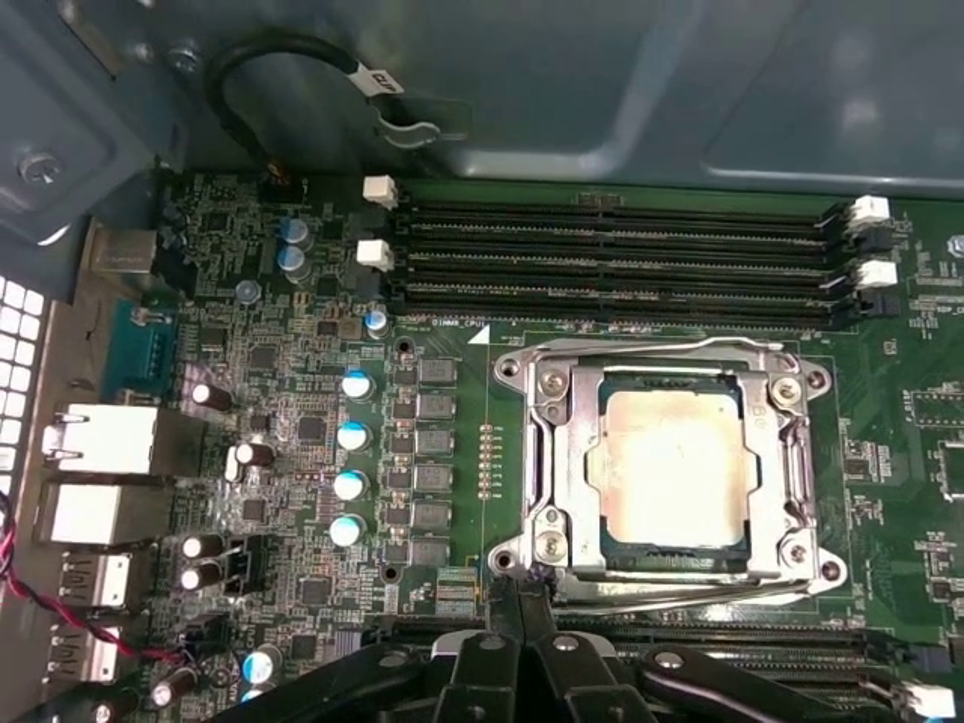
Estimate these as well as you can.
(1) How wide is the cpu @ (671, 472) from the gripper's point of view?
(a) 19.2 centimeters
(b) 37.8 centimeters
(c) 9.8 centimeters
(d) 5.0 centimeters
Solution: d
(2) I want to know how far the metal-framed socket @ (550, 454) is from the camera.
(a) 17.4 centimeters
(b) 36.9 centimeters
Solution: a
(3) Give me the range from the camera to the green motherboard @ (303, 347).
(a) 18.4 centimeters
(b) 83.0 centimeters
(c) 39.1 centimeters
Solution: a
